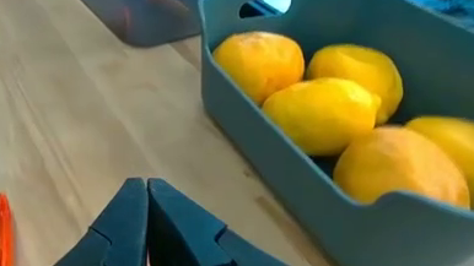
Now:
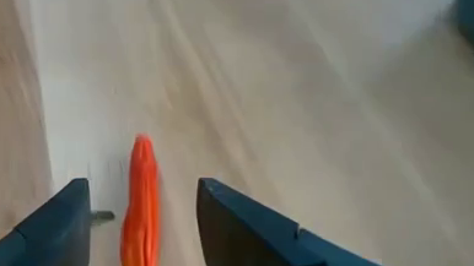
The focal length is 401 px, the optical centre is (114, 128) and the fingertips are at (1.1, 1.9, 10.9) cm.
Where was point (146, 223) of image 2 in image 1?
[2, 251]
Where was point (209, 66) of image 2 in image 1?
[52, 147]
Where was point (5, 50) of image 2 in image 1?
out of view
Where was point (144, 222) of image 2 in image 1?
[0, 250]
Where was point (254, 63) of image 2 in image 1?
[84, 144]
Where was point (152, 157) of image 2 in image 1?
[8, 207]
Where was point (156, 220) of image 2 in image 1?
[10, 250]
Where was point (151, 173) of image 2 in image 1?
[7, 218]
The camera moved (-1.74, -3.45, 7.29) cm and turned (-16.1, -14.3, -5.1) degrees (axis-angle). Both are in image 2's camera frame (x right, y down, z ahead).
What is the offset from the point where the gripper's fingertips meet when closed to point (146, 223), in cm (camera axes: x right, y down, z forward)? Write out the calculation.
Same point in image 1: (2, 251)
Lens distortion: small
Without the rotation = (2, 251) rotated by (16.1, 14.3, 5.1) degrees = (103, 127)
Parallax in y = 127 - 223 = -96 px
Pixels from centre = 127 - 128 = -1 px
Depth = (focal length * move down - pixels from centre * move ahead) / parallax = (401 * (-3.45) - (-1) * 7.29) / (-96) = (-1383.45 - (-7.29)) / (-96) = -1376.16 / (-96) = 14.3 cm
Right of the camera = (x - centre x) * depth / focal length = (146 - 114) * 14.3 / 401 = 1.1 cm
Down from the camera = (y - centre y) * depth / focal length = (223 - 128) * 14.3 / 401 = 3.4 cm
Offset = (right, down, depth) - fingertips = (1.1, 3.4, 14.3) - (1.1, 1.9, 10.9) = (0.0, 1.5, 3.4) cm
If I closed now, would that point be between the fingertips? no
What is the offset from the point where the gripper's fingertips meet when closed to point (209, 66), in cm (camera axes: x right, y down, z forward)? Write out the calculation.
Same point in image 1: (52, 147)
Lens distortion: small
Without the rotation = (52, 147) rotated by (16.1, 14.3, 5.1) degrees = (157, 31)
Parallax in x = 157 - 209 = -52 px
Pixels from centre = 157 - 114 = 43 px
Depth = (focal length * move right - pixels from centre * move ahead) / parallax = (401 * (-1.74) - 43 * 7.29) / (-52) = (-697.74 - 313.47) / (-52) = -1011.21 / (-52) = 19.4 cm
Right of the camera = (x - centre x) * depth / focal length = (209 - 114) * 19.4 / 401 = 4.6 cm
Down from the camera = (y - centre y) * depth / focal length = (66 - 128) * 19.4 / 401 = -3.0 cm
Offset = (right, down, depth) - fingertips = (4.6, -3.0, 19.4) - (1.1, 1.9, 10.9) = (3.5, -4.9, 8.5) cm
If I closed now, would that point be between the fingertips? no
